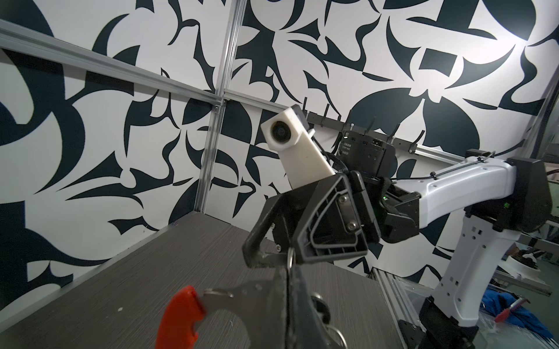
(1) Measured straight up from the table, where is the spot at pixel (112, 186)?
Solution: 0.162 m
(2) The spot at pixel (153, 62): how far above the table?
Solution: 0.445 m
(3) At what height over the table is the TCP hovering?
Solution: 0.330 m
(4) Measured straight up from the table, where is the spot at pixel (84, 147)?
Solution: 0.254 m
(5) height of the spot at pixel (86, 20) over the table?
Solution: 0.461 m
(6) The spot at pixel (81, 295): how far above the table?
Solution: 0.000 m
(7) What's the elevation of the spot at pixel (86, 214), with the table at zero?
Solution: 0.114 m
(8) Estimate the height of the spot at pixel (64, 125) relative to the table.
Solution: 0.292 m
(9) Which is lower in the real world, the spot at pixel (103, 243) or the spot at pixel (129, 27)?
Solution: The spot at pixel (103, 243)
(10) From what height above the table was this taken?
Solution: 0.396 m
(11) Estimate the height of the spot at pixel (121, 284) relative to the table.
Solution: 0.000 m
